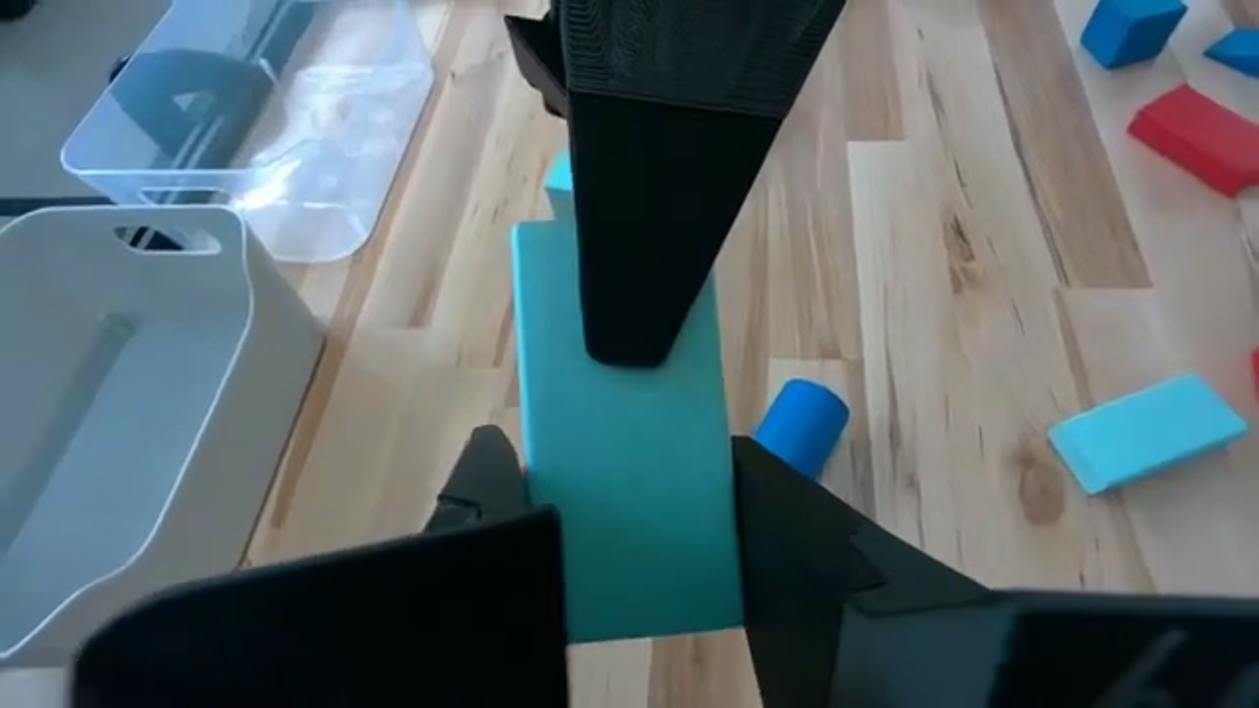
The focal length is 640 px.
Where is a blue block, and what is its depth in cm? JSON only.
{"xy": [1169, 421], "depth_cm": 24.6}
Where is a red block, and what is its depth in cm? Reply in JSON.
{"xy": [1187, 126], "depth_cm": 31.6}
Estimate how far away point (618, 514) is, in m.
0.091
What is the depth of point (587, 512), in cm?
9.1
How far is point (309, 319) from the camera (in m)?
0.328
